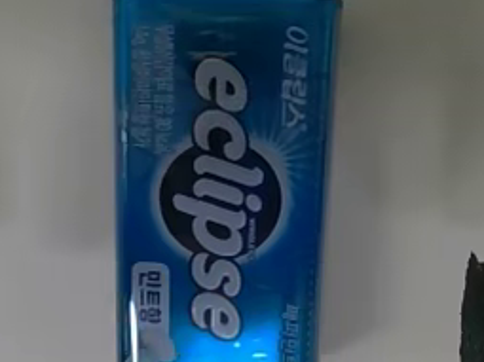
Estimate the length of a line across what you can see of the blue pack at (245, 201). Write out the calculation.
Real span ≈ 3.6 cm
Edge pixels: (118, 198), (323, 204)
Span in pixels = sqrt((323 - 118)^2 + (204 - 198)^2) = 205 px
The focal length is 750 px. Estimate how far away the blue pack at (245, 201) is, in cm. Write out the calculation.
Distance from the camera = focal length * real span / span in pixels = 750 * 3.6 / 205 = 13.2 cm
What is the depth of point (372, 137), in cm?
14.9
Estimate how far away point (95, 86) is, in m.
0.147
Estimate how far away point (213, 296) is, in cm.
13.6
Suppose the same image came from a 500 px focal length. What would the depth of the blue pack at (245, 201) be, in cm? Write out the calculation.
Distance from the camera = focal length * real span / span in pixels = 500 * 3.6 / 205 = 8.8 cm
